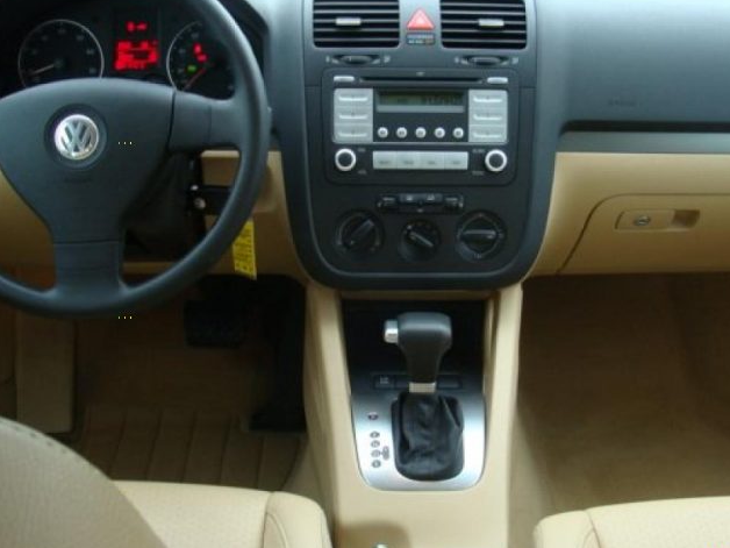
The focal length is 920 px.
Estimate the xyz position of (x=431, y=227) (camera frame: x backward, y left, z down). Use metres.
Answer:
(-1.37, -0.10, -0.07)

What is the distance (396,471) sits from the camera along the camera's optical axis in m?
1.35

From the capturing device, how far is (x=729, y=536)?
114 centimetres

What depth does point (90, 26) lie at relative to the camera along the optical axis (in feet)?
4.34

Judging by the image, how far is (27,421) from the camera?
1880mm

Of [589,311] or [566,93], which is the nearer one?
[566,93]

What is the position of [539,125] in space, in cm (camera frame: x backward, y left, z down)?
(-133, -25, -22)

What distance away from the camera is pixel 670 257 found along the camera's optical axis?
1614 mm

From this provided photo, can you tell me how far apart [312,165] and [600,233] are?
52 centimetres

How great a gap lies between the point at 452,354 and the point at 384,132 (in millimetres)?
415

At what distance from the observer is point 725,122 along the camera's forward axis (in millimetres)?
1390

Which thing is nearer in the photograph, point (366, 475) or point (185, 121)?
point (185, 121)

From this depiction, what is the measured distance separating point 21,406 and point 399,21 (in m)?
1.15

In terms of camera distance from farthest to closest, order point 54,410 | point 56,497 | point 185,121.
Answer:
point 54,410 → point 185,121 → point 56,497

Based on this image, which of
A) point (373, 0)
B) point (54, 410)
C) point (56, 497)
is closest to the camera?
point (56, 497)

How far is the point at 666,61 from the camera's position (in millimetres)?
1362

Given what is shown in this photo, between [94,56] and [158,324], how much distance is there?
2.61ft

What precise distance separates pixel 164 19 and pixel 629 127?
2.32ft

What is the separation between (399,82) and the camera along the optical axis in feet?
4.27

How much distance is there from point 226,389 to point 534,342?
27.1 inches

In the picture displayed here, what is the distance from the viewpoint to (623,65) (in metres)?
1.35

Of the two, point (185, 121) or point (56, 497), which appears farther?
point (185, 121)

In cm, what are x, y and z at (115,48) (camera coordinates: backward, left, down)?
(-132, 36, -33)
